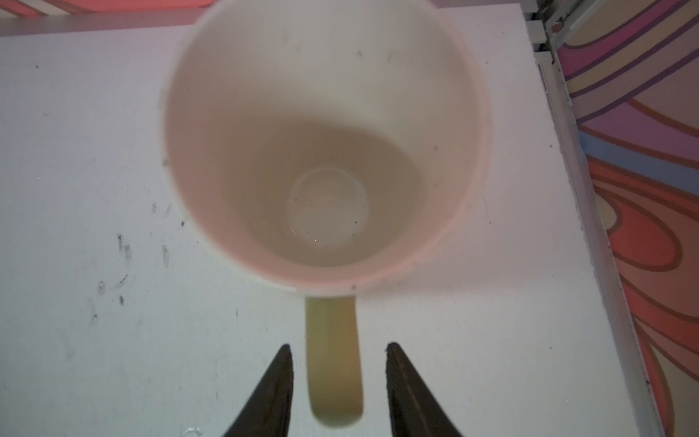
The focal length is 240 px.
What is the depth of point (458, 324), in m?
0.150
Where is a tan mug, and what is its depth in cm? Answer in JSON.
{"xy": [328, 226], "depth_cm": 15.9}
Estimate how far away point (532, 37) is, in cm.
21.0
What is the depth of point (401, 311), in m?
0.151
